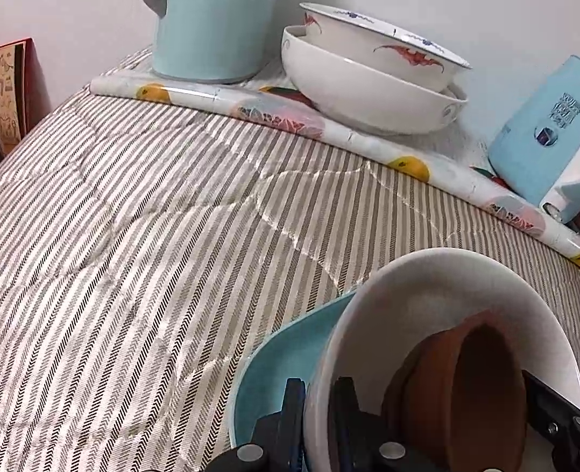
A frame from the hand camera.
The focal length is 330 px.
brown bowl pixel: 464,398
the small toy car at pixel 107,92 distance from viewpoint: Small toy car not found
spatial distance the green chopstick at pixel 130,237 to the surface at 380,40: Not in frame
the surface at 138,59 depth estimate: 35.6 centimeters
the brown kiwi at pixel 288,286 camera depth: Not in the image
sensor-to-surface at 64,351 distance: 14.2 centimeters
